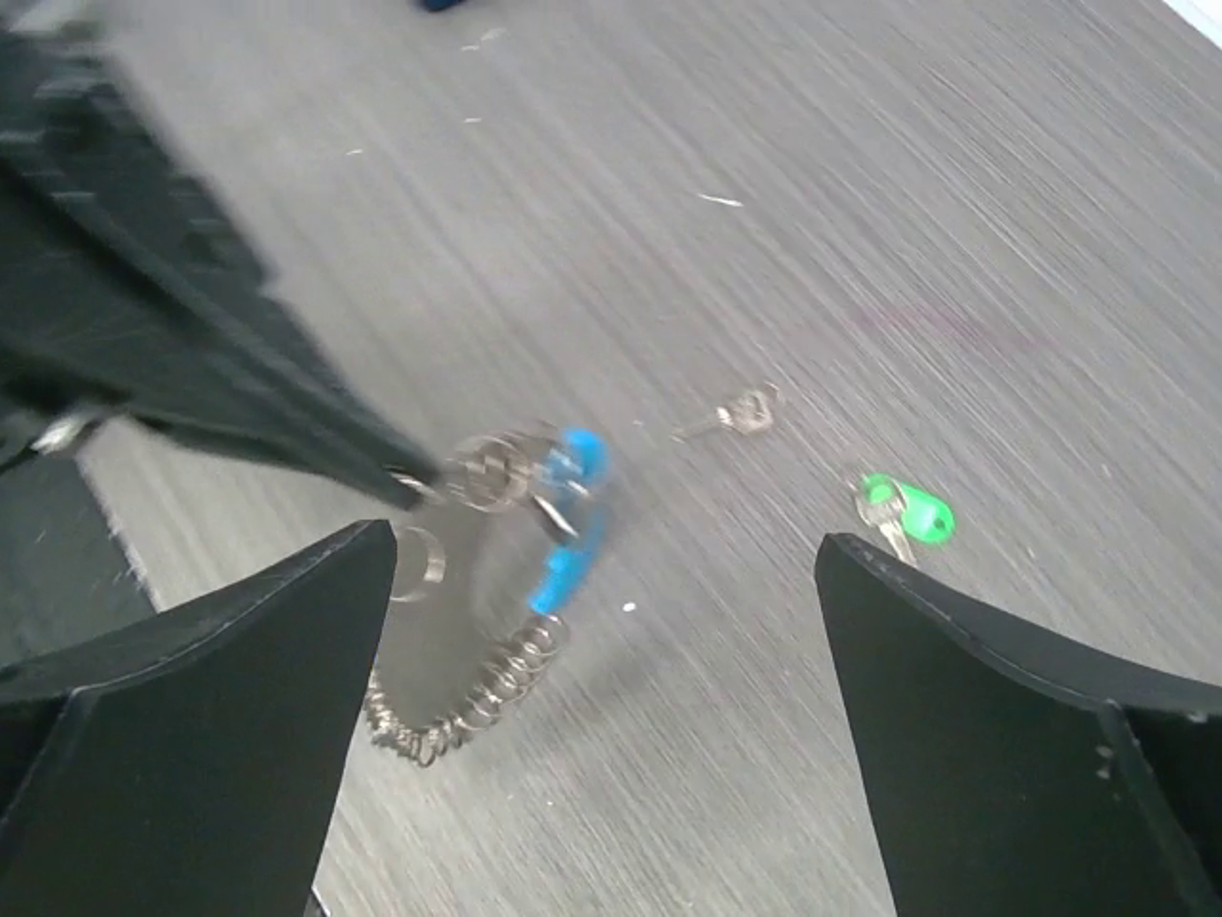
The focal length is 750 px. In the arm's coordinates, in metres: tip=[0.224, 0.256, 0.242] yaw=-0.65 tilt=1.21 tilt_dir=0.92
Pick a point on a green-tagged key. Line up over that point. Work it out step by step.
Green-tagged key: at (927, 520)
Where the gripper would land: (609, 649)
Offset right in the image ≈ 0.160 m
Offset up in the image ≈ 0.064 m
Image right, in the arm's axes = (cos(yaw), sin(yaw)) = (cos(-0.65), sin(-0.65)) = (0.796, -0.605)
Image up, in the arm's axes = (-sin(yaw), cos(yaw)) = (0.605, 0.796)
Move = offset right * image right + offset up * image up = 0.160 * (0.796, -0.605) + 0.064 * (0.605, 0.796) = (0.166, -0.046) m
Goal = tip + move = (0.224, 0.256) + (0.166, -0.046) = (0.390, 0.210) m
Distance to move = sqrt(0.166^2 + (-0.046)^2) = 0.172 m
Lined up before the move (within 0.02 m)? 0.172 >= 0.02, so no
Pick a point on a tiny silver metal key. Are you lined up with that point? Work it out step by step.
Tiny silver metal key: at (749, 415)
Where the gripper would land: (609, 649)
Offset right in the image ≈ 0.072 m
Offset up in the image ≈ 0.120 m
Image right, in the arm's axes = (cos(yaw), sin(yaw)) = (cos(-0.65), sin(-0.65)) = (0.796, -0.605)
Image up, in the arm's axes = (-sin(yaw), cos(yaw)) = (0.605, 0.796)
Move = offset right * image right + offset up * image up = 0.072 * (0.796, -0.605) + 0.120 * (0.605, 0.796) = (0.130, 0.052) m
Goal = tip + move = (0.224, 0.256) + (0.130, 0.052) = (0.354, 0.308) m
Distance to move = sqrt(0.130^2 + 0.052^2) = 0.140 m
Lined up (within 0.02 m)? 0.140 >= 0.02, so no
